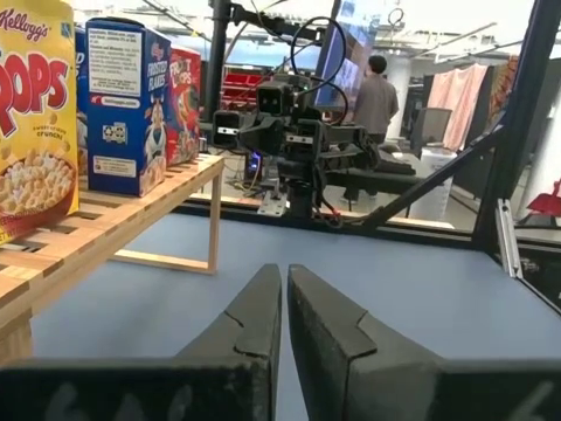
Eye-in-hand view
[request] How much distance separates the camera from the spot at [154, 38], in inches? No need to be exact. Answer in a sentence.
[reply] The camera sees the spot at [154, 38] at a depth of 11 inches.
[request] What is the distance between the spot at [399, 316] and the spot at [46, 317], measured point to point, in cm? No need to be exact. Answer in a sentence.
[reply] As the crow flies, the spot at [399, 316] to the spot at [46, 317] is 41 centimetres.
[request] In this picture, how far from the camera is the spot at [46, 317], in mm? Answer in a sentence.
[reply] The distance between the lens and the spot at [46, 317] is 386 millimetres.
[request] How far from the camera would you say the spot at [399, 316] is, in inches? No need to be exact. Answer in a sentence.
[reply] From the lens, the spot at [399, 316] is about 19 inches away.
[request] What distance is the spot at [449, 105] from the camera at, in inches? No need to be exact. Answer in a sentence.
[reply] Relative to the camera, the spot at [449, 105] sits at a depth of 198 inches.
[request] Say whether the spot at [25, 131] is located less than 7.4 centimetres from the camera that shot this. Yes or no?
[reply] No
